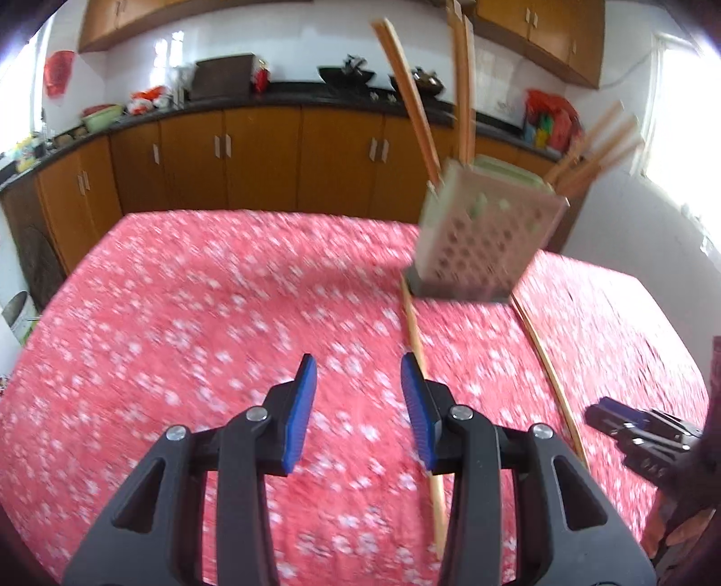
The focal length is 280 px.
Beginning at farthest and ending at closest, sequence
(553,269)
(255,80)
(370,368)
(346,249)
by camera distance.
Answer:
(255,80) → (553,269) → (346,249) → (370,368)

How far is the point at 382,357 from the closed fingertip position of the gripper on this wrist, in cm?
9.5

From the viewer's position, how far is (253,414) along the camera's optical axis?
7.3 cm

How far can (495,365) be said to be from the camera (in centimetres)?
22.8

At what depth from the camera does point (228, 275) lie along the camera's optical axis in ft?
0.879

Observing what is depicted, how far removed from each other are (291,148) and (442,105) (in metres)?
1.131

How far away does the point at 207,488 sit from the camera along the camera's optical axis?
0.120 m

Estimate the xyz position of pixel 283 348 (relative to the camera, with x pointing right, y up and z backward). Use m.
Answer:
(-0.061, -0.044, -0.214)

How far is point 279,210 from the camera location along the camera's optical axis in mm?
1377

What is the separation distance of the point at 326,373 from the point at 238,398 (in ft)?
0.229

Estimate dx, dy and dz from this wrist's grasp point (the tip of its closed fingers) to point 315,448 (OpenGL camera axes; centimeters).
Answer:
(-2.8, -6.5, -2.7)

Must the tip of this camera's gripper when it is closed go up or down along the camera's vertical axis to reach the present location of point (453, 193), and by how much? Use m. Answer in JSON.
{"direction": "up", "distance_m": 0.117}

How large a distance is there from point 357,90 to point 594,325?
1481 mm

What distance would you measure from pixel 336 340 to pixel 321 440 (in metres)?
0.087

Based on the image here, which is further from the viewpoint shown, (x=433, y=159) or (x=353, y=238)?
(x=353, y=238)

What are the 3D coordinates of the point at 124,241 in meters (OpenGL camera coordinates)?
(-0.338, 0.076, -0.285)

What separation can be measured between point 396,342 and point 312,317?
0.077 m

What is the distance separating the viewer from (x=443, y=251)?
0.249m

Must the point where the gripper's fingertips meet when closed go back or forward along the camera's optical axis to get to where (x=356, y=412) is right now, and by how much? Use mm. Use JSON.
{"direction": "forward", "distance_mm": 52}

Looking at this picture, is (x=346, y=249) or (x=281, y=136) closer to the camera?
(x=346, y=249)

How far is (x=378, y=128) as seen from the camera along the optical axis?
1.139 m

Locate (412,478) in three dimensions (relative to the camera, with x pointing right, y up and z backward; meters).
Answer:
(0.034, -0.119, -0.149)

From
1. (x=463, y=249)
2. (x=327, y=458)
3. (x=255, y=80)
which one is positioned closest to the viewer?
(x=327, y=458)

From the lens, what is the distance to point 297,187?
1302 millimetres

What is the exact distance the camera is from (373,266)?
314 mm

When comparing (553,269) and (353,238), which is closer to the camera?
(353,238)

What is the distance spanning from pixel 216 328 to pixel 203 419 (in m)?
0.084
